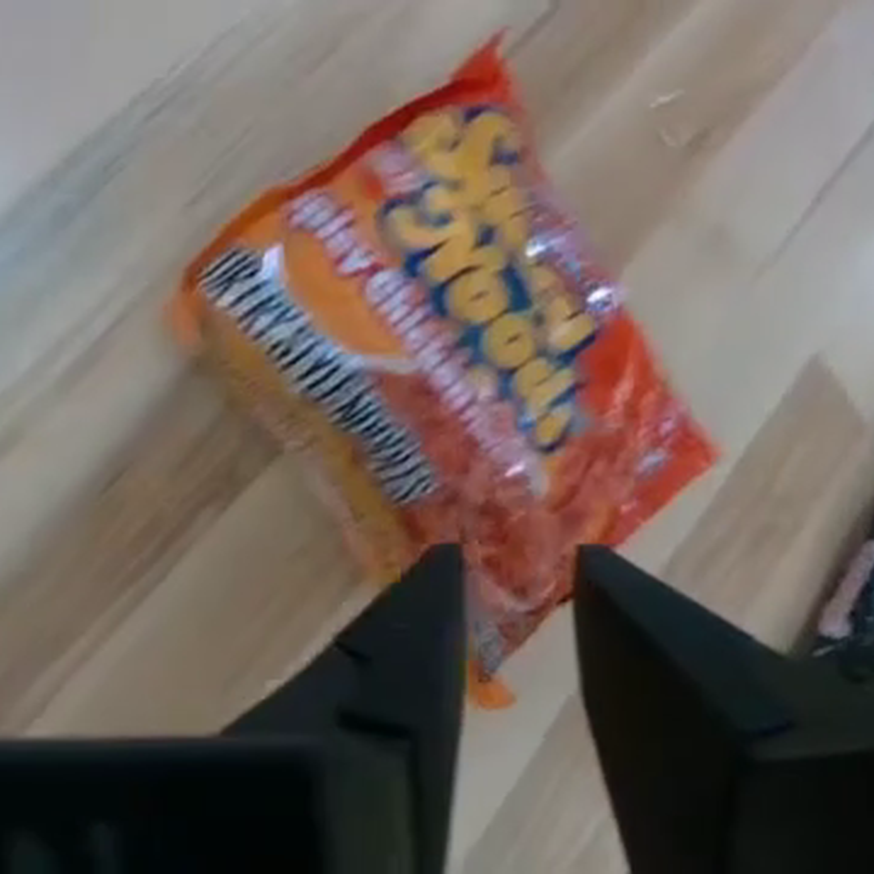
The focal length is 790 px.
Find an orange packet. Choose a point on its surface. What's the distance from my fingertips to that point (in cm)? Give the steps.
Where the fingertips would meet: at (519, 583), depth ≈ 11.0 cm
Orange packet: at (428, 365), depth ≈ 18.5 cm
Forward = object depth - fingertip depth = 18.5 - 11.0 = 7.5 cm
Right of the fingertips ≈ -1.4 cm
Down from the fingertips ≈ -3.8 cm
Total distance = sqrt(forward^2 + right^2 + down^2) = sqrt(7.5^2 + (-1.4)^2 + (-3.8)^2) = 8.5 cm
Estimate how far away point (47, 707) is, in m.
0.191
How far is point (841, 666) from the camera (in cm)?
31.1
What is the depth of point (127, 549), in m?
0.198
